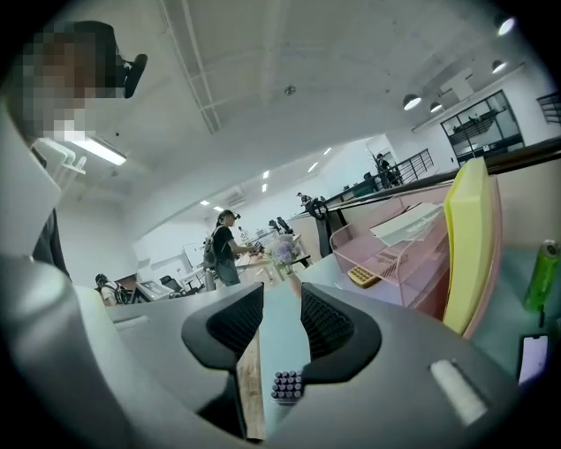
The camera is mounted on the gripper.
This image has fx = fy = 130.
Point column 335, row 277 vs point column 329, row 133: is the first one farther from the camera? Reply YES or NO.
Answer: NO
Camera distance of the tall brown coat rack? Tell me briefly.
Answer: The camera can't see the tall brown coat rack from here.
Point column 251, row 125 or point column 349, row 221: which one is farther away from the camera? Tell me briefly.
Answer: Point column 251, row 125 lies farther out.
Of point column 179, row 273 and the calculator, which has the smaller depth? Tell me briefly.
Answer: Going with the calculator.
